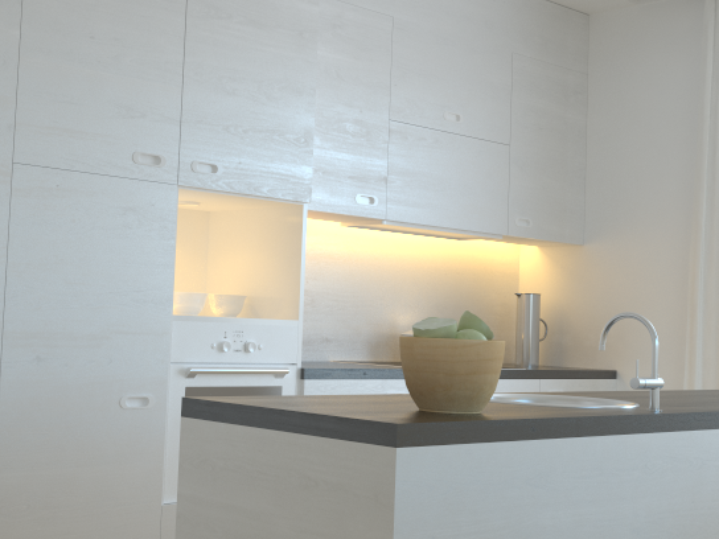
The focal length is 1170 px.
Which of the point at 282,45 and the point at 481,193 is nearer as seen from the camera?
the point at 282,45

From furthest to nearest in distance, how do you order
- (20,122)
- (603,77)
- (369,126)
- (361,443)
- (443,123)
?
(603,77), (443,123), (369,126), (20,122), (361,443)

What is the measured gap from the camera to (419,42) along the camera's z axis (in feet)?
16.3

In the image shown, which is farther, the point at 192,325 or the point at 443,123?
the point at 443,123

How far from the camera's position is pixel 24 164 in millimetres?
3448

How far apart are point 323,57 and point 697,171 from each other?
73.2 inches

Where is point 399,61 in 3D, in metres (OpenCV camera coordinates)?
(0.17, -0.87, 4.89)

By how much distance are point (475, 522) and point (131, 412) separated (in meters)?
1.86

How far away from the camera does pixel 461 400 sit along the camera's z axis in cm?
222

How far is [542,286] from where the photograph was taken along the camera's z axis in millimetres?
5968

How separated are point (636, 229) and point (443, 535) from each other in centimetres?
382

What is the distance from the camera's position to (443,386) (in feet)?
7.26

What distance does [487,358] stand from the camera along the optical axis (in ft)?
7.28

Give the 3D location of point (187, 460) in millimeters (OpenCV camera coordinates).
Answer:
(-347, 383, 2346)

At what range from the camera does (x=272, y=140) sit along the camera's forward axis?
4.13 meters

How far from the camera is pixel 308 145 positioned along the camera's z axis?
425 centimetres

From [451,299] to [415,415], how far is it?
11.7 ft

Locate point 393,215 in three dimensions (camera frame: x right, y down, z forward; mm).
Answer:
(138, -222, 4848)

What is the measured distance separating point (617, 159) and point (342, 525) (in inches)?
158

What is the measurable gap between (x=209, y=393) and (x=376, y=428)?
2.04 m

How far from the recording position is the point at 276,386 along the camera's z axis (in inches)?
164

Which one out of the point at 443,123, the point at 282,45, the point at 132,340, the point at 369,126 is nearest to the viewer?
the point at 132,340

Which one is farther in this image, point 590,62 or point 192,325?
point 590,62
